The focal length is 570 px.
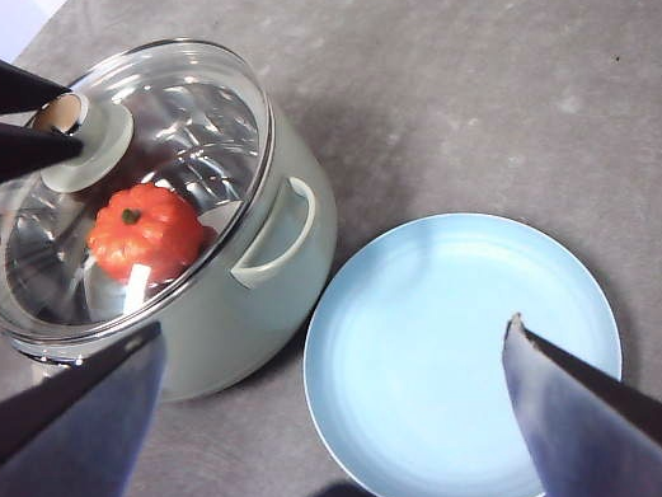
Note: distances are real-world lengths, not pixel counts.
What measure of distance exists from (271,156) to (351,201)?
147 millimetres

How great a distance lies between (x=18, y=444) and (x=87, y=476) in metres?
0.021

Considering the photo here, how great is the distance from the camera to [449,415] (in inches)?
14.62

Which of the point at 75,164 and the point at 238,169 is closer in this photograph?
the point at 75,164

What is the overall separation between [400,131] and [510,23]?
0.146 m

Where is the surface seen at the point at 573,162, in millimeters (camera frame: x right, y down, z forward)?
(182, -65, 428)

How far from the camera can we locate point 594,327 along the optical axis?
355 millimetres

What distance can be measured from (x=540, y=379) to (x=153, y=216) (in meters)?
0.342

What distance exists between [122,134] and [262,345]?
16.7cm

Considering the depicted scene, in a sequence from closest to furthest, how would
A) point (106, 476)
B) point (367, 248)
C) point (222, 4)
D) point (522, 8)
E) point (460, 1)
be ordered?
1. point (106, 476)
2. point (367, 248)
3. point (522, 8)
4. point (460, 1)
5. point (222, 4)

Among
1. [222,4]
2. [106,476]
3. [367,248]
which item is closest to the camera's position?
[106,476]

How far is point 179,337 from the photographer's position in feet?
1.157

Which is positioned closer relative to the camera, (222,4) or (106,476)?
(106,476)

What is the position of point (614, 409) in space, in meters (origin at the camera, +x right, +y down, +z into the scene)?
(0.045, 0.025, 0.091)

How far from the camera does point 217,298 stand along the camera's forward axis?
34.7cm

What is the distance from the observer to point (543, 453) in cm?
11.3

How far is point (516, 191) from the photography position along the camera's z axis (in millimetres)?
435

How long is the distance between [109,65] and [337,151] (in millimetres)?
202

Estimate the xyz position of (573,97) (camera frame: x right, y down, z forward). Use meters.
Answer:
(0.195, -0.122, 0.456)

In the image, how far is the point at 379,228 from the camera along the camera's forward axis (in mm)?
464

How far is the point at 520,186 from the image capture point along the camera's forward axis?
17.13 inches

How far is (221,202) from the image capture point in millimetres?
515

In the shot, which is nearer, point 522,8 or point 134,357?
point 134,357
